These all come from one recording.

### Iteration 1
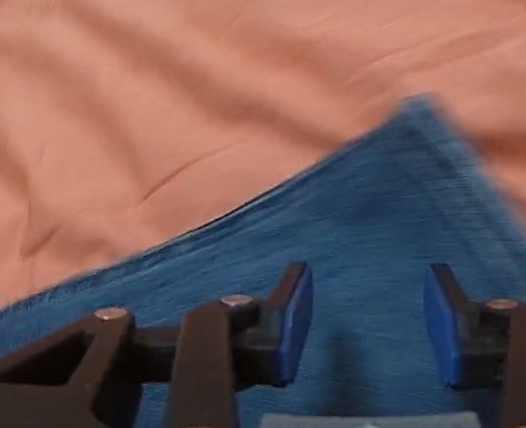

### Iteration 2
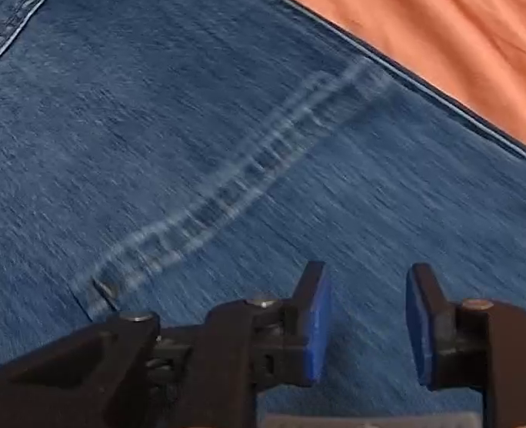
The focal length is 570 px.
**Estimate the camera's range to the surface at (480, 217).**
248 millimeters

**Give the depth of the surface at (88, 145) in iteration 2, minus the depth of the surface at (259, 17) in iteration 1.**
-53 millimeters

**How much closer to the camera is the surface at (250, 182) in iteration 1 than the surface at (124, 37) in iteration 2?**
39 millimeters

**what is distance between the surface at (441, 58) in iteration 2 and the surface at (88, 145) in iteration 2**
195 millimeters

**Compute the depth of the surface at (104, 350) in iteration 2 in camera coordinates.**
86 millimeters

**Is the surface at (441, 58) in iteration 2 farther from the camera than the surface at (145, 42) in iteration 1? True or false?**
False

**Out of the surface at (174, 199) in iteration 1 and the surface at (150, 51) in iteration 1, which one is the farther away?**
The surface at (150, 51) in iteration 1

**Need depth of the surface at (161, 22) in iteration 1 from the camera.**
360 millimeters

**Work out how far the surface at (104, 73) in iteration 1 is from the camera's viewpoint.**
358 millimeters

